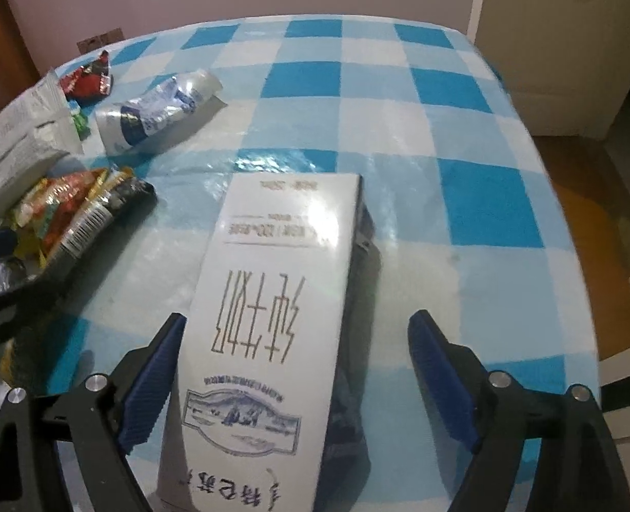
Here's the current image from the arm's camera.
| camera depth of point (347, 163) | 6.5 inches |
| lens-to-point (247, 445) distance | 3.1 inches |
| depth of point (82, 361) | 4.6 inches |
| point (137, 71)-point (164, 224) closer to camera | Point (164, 224) |
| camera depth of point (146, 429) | 2.7 inches |
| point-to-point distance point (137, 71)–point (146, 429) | 12.8 inches |
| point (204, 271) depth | 4.2 inches |
